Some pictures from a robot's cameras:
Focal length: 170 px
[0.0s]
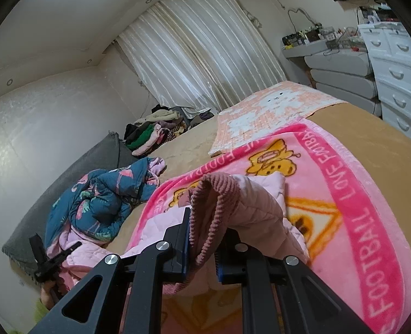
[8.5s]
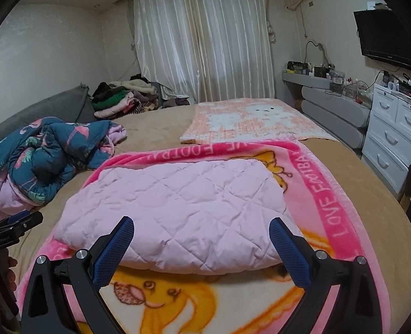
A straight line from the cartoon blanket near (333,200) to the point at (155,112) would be 5.1 ft long.
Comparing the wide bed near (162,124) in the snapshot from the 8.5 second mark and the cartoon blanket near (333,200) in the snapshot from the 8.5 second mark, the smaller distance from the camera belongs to the cartoon blanket.
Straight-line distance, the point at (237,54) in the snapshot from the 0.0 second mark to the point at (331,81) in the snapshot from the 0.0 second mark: 5.0 ft.
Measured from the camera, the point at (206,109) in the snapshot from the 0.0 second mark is 8.6 ft away.
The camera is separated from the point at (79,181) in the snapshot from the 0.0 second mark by 3.3 ft.
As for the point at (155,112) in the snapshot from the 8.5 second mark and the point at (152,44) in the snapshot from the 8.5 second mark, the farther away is the point at (152,44) in the snapshot from the 8.5 second mark.
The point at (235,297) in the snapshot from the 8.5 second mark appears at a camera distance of 0.7 ft.
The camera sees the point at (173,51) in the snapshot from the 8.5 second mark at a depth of 6.9 ft.
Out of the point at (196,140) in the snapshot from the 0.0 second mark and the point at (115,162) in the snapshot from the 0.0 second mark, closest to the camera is the point at (196,140) in the snapshot from the 0.0 second mark.
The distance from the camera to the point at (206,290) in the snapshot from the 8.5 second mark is 0.8 ft.
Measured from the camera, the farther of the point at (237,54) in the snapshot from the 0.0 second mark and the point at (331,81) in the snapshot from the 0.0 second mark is the point at (237,54) in the snapshot from the 0.0 second mark.
